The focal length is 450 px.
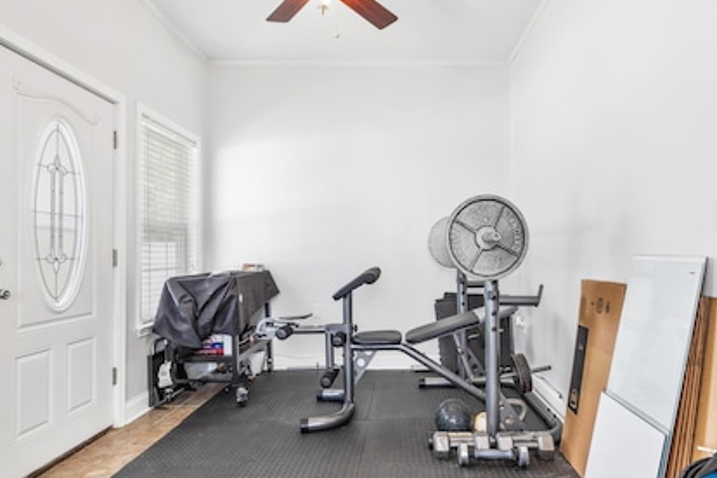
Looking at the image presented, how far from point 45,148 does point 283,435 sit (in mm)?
2023

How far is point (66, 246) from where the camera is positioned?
2793 millimetres

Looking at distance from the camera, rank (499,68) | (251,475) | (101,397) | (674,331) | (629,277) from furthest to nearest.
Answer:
(499,68) > (101,397) > (251,475) > (629,277) > (674,331)

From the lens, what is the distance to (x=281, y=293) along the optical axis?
14.2 ft

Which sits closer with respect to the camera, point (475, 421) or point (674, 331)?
point (674, 331)

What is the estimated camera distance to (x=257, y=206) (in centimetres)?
440

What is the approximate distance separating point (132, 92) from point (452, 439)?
3027mm

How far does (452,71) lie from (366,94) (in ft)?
2.73

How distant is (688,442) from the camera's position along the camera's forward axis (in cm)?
136

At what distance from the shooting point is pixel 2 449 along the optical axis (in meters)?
2.34

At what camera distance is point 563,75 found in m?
2.81

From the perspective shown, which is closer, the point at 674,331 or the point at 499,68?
the point at 674,331

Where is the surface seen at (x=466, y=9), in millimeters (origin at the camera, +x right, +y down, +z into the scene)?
(804, -1657, 3251)

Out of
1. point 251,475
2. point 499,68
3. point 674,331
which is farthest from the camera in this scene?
point 499,68

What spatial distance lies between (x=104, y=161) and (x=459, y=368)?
2.78 meters

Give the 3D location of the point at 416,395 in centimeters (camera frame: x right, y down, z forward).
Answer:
(46, 120, 340)

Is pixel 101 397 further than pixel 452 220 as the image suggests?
Yes

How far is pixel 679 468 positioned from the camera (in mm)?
1376

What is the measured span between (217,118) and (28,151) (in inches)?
81.6

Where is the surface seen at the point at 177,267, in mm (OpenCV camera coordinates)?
(-1451, 244, 4040)

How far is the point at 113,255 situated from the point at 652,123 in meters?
3.16

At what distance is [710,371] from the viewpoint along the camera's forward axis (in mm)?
1342

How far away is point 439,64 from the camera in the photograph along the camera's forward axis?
13.8 ft
